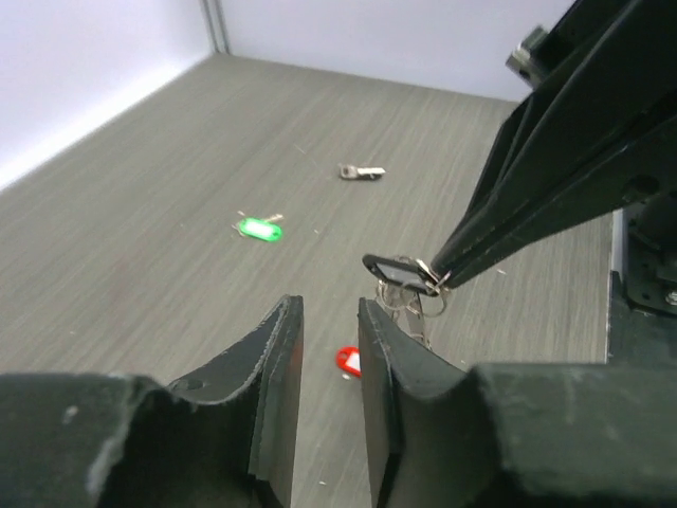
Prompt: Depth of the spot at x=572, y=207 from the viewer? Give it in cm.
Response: Roughly 13.1 cm.

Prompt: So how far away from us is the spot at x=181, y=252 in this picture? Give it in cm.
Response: I'd say 43.4 cm.

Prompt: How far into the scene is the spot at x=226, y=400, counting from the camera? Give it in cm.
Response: 4.7 cm from the camera.

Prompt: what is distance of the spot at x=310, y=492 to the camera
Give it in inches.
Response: The camera is 10.9 in from the spot at x=310, y=492.

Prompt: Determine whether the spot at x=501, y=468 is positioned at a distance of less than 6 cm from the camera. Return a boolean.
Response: True

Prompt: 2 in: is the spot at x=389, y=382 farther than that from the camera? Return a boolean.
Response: True

